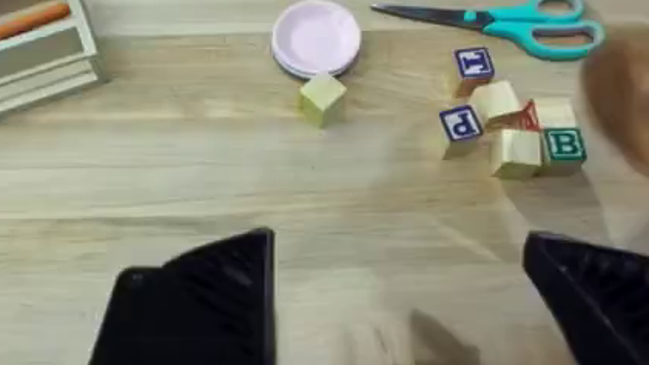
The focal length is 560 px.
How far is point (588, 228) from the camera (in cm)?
45.3
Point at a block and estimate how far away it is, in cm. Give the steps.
Pixel: (321, 93)
Edge pixels: (318, 127), (325, 75)
Size in pixels = √((325 - 318)² + (127 - 75)²) = 52 px
True size ≈ 4.4 cm
Distance = focal length × true size / size in pixels = 560 × 4.4 / 52 = 47.4 cm
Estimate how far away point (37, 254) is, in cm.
45.4
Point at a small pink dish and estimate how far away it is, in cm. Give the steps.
Pixel: (315, 31)
Edge pixels: (273, 37), (359, 37)
Size in pixels = 359 - 273 = 86 px
True size ≈ 7.9 cm
Distance = focal length × true size / size in pixels = 560 × 7.9 / 86 = 51.4 cm
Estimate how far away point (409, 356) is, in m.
0.418
